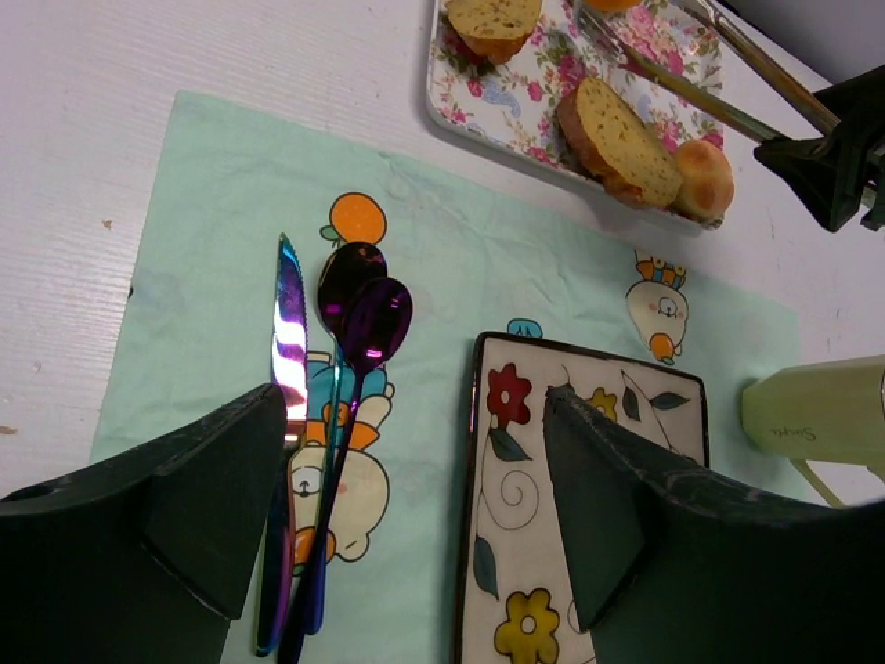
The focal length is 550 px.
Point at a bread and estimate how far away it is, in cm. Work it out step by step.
Position in the image: (492, 28)
Endpoints: (458, 32), (531, 32)
Size in the image = 531 - 458 = 73 px
Real size ~ 4.7 cm
Depth = focal length * real size / size in the image = 550 * 4.7 / 73 = 35.4 cm
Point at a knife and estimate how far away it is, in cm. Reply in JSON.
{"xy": [291, 311], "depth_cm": 29.8}
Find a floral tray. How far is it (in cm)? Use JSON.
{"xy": [502, 107], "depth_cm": 38.9}
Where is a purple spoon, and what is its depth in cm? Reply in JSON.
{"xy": [379, 311], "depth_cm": 29.6}
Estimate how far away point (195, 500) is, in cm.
9.3
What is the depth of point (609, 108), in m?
0.402
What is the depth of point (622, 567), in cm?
8.6
